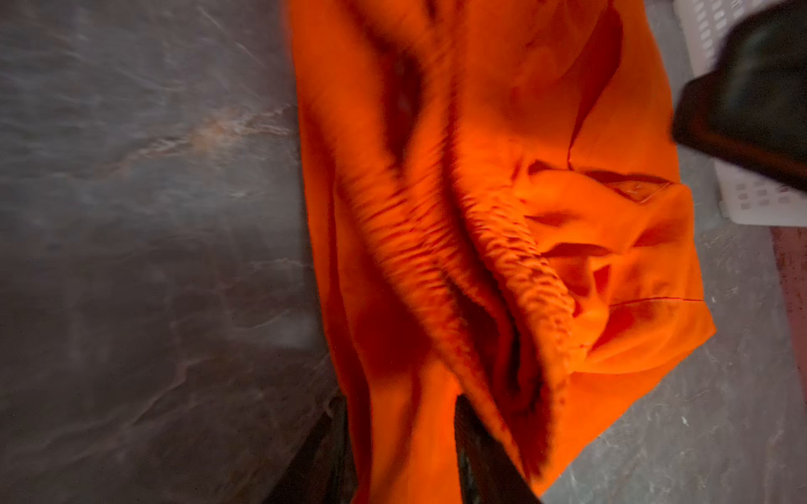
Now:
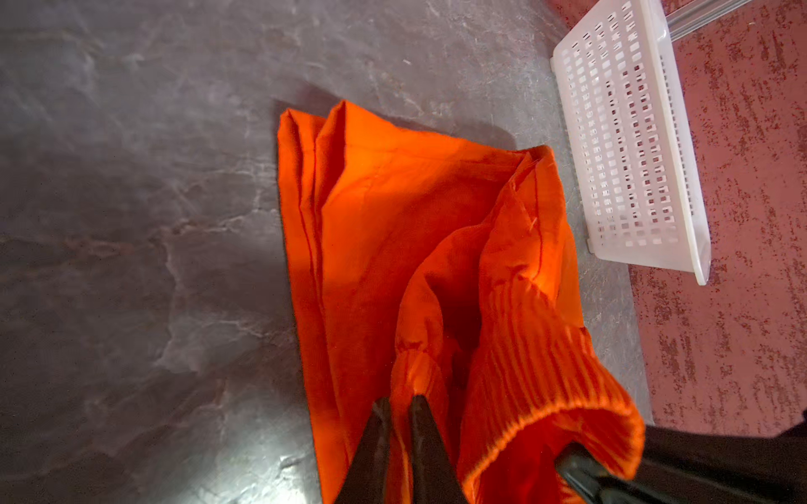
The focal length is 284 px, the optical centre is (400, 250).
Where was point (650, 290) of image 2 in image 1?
[803, 276]
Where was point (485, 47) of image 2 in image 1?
out of view
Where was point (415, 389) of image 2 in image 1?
moved
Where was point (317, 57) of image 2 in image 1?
out of view
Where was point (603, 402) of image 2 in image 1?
moved
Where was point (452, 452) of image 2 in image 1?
moved
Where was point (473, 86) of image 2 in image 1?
hidden
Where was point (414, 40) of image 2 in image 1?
out of view
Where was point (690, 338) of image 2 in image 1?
out of view
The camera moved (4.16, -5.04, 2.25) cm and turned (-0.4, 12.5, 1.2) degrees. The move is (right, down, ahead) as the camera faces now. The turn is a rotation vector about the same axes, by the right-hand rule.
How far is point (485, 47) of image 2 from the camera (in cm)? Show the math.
In image 1: out of view, so can't triangulate
Estimated depth ≈ 27.7 cm
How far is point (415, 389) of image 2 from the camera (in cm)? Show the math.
In image 1: it moved, so can't triangulate
Estimated depth ≈ 9.2 cm
